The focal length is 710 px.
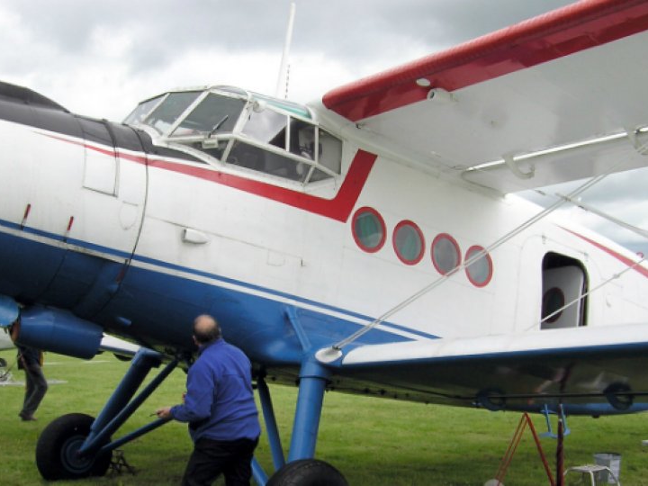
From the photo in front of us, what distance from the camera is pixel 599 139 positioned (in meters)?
6.56

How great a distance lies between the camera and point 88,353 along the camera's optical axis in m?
5.13

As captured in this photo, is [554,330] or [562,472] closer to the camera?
[554,330]

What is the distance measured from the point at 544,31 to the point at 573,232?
11.9 ft

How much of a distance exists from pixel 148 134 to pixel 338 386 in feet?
9.50

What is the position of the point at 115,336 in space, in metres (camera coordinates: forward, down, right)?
(5.45, 0.72, -1.61)

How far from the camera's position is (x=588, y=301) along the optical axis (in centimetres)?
789

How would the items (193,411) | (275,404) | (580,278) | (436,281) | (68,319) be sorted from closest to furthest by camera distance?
1. (193,411)
2. (68,319)
3. (436,281)
4. (580,278)
5. (275,404)

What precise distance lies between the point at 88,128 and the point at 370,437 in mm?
7085

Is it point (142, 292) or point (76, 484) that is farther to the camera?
point (76, 484)

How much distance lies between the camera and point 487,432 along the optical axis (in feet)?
38.8

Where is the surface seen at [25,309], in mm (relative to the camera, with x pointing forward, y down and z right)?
(4929, 467, -2106)

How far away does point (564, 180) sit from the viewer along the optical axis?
24.0ft

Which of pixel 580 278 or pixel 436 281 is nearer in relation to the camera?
pixel 436 281

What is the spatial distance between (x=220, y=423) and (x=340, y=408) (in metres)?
9.77

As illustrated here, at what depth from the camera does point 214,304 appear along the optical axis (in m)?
5.18

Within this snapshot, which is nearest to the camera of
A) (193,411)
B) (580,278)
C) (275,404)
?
(193,411)

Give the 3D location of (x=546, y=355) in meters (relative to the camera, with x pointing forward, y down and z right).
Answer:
(4.63, 0.71, 1.41)

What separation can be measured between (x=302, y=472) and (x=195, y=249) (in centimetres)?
169

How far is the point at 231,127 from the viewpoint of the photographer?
5.39m

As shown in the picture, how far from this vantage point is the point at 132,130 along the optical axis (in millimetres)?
5146

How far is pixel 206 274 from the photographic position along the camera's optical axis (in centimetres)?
511

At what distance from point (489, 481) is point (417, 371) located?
95.5 inches
